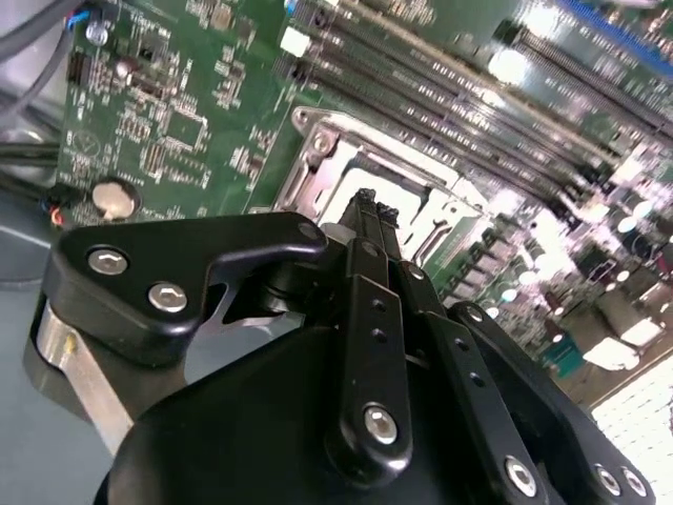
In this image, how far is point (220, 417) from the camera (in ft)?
0.197

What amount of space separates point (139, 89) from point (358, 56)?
0.091 meters

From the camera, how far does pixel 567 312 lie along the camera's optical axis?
0.240 metres

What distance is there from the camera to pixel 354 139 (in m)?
0.183

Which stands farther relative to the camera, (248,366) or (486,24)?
(486,24)

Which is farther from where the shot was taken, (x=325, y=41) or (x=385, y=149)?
(x=385, y=149)

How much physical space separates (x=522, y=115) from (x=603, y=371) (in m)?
0.155

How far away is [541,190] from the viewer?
195 millimetres

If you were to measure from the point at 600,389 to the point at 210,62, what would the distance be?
0.853 ft

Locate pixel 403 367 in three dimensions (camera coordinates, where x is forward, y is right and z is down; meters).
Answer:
(0.077, 0.013, 0.022)

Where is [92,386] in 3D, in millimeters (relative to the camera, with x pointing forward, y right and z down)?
(70, -41, 23)

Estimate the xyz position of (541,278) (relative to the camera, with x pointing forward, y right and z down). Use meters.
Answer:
(0.227, 0.113, 0.015)

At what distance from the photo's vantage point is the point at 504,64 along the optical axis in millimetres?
167

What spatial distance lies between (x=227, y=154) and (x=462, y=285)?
137mm

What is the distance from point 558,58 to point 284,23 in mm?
106

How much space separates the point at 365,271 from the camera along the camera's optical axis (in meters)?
0.110

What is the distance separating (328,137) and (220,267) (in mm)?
110

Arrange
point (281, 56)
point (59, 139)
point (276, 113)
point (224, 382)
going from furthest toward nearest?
point (59, 139)
point (276, 113)
point (281, 56)
point (224, 382)

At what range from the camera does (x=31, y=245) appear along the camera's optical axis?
21.3 centimetres

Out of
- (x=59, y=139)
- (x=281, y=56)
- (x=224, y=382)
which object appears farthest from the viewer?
(x=59, y=139)

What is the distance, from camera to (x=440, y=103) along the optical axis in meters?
0.175

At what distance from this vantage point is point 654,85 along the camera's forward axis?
0.555ft

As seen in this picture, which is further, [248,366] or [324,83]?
[324,83]
